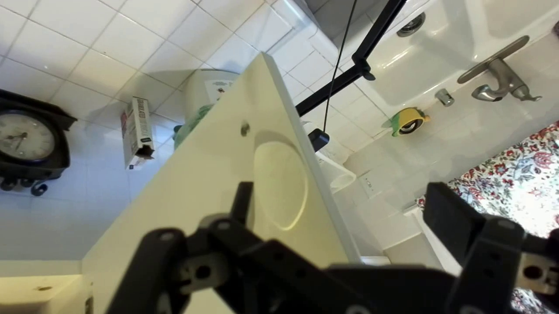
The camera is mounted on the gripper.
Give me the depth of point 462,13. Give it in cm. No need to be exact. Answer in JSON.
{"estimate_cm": 103}
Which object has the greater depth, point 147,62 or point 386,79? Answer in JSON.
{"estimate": "point 386,79"}
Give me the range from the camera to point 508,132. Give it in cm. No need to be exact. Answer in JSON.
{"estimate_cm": 115}
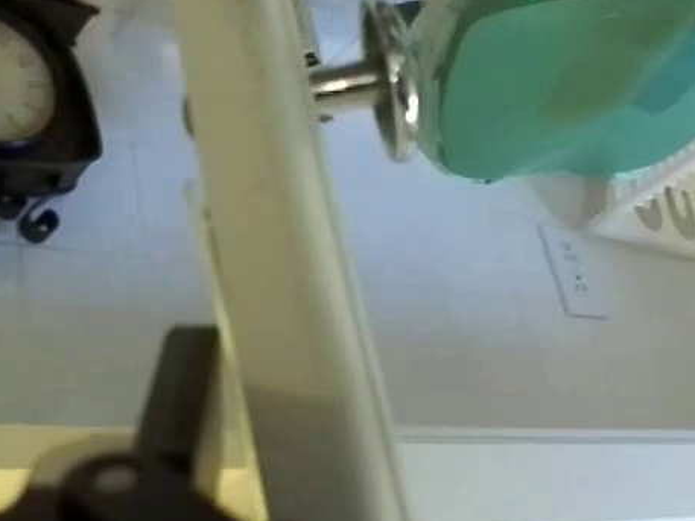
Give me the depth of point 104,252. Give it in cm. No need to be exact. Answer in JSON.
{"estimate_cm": 88}
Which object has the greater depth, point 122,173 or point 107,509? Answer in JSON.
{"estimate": "point 122,173"}
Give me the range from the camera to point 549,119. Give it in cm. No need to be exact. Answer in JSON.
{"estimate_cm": 83}
